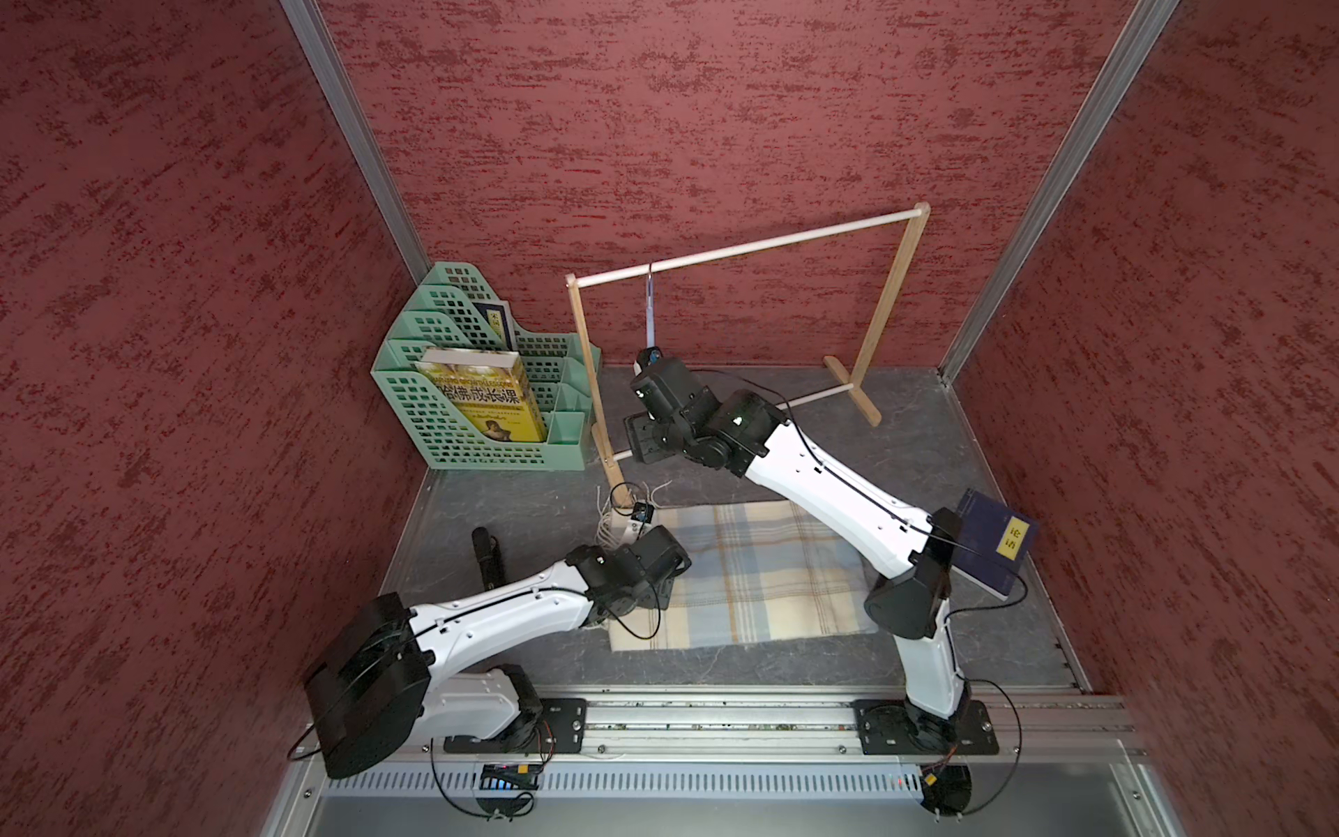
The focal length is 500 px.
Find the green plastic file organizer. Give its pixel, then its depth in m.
(468, 388), 0.896 m
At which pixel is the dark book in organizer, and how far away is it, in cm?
(497, 314), 110.4 cm
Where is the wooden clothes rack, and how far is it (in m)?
(858, 388), 1.179 m
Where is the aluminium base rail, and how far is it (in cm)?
(625, 729), 76.9 cm
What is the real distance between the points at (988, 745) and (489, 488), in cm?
94.8
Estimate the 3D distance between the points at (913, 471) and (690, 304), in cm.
59.6
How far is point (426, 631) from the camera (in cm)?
44.5
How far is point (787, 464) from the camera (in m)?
0.517
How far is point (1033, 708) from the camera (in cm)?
78.8
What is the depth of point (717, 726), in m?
0.768
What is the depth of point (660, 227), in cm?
98.0
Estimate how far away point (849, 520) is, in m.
0.495
